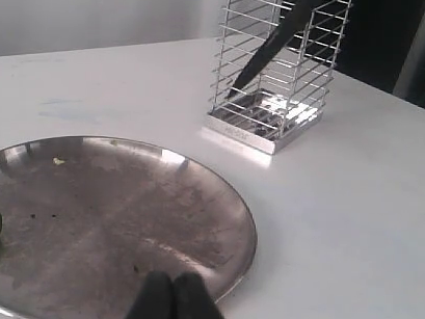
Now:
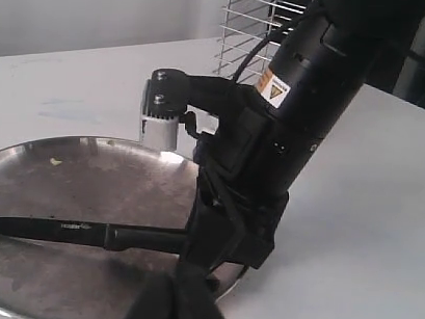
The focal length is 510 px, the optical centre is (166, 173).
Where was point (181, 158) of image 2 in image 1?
[182, 158]
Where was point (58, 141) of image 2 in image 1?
[60, 141]
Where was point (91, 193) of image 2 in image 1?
[92, 193]
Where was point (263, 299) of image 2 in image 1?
[263, 299]
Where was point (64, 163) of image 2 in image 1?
[67, 163]
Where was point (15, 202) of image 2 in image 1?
[15, 201]
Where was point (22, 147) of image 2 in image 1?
[23, 146]
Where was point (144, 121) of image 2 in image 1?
moved
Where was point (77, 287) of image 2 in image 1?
[77, 286]
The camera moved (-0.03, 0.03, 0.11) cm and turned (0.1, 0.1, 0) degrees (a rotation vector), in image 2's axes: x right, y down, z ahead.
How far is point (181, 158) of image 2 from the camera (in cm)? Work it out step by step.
Same point in image 1: (182, 158)
Lens distortion: small
Corrected for the turn = (182, 158) rotated by (-0.1, -0.1, 0) degrees = (181, 159)
Disparity in y = 159 - 158 = 1 px, too small to triangulate
Estimated depth ~ 53.5 cm
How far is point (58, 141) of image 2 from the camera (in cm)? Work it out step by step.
Same point in image 1: (60, 141)
Lens distortion: small
Corrected for the turn = (60, 141) rotated by (-0.1, -0.1, 0) degrees = (59, 142)
Disparity in x = 59 - 58 = 1 px, too small to triangulate
Estimated depth ~ 53.6 cm
